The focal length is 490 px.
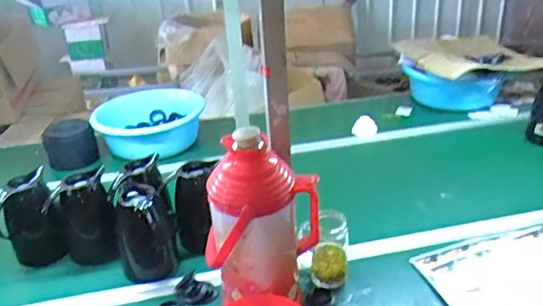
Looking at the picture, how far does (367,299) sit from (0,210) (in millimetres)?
852

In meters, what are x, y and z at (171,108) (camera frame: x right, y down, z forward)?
(-0.386, -0.172, 1.903)

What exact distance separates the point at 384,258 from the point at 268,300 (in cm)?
34.3

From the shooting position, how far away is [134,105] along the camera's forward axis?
1871 millimetres

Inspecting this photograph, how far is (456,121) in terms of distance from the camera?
1844 millimetres

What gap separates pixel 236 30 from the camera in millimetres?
1497

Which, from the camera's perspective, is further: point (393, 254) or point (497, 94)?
point (497, 94)

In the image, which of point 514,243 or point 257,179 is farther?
point 514,243

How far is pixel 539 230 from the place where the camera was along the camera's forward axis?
1.21m

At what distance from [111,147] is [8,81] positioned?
2.888ft

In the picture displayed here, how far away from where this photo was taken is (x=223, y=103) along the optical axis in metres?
2.43

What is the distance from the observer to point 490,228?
1.20 metres

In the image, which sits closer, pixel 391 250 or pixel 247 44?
pixel 391 250

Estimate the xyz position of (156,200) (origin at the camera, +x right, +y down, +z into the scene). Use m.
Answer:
(-0.252, 0.106, 1.084)

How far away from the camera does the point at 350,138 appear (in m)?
1.78

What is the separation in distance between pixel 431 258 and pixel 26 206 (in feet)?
3.08

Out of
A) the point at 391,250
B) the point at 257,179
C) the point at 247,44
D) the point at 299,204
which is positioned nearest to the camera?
the point at 257,179

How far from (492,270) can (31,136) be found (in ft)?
6.66

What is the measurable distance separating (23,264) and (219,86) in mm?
1450

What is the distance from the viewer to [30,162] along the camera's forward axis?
5.835 feet

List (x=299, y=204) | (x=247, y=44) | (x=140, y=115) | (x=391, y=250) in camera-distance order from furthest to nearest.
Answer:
(x=140, y=115)
(x=247, y=44)
(x=391, y=250)
(x=299, y=204)

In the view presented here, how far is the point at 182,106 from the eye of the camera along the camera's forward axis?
6.241ft

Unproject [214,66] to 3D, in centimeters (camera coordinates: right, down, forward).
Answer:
(-30.1, -45.5, 258.0)
